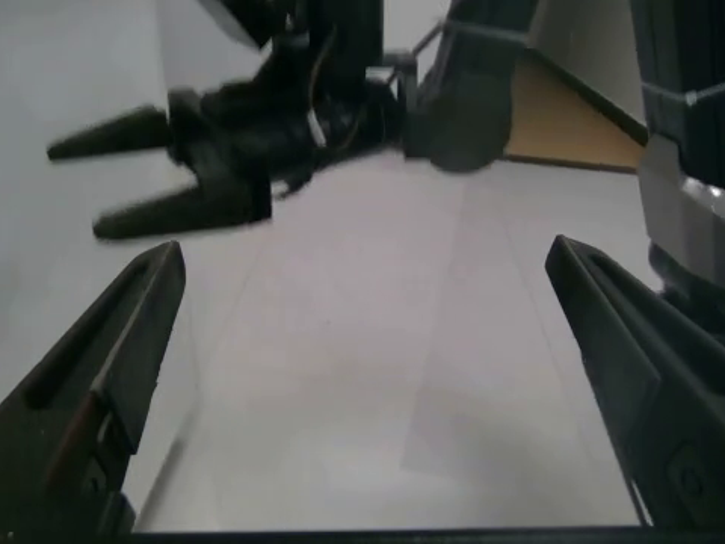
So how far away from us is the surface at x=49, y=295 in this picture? 436 millimeters
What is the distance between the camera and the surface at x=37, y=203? 402 millimeters
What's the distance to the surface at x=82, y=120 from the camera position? 453 millimeters
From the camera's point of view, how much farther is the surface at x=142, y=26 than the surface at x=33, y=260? 105 millimeters
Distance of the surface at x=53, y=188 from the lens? 424 millimeters
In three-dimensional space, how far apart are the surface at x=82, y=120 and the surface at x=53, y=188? 76 millimeters
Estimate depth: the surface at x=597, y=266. 104 millimeters
